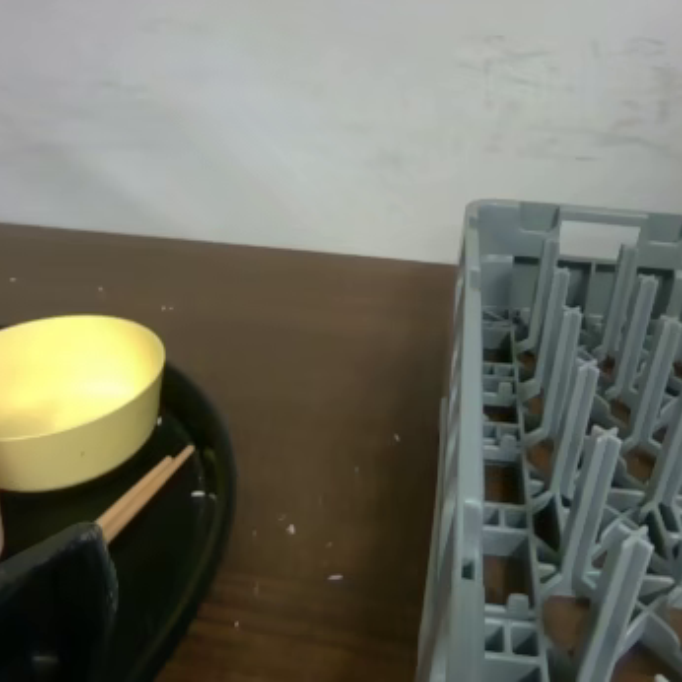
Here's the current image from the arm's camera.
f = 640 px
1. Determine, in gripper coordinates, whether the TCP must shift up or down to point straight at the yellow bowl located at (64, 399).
down
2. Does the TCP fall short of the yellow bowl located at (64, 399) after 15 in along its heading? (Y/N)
N.
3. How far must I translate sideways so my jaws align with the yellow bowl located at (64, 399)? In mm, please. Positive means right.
-218
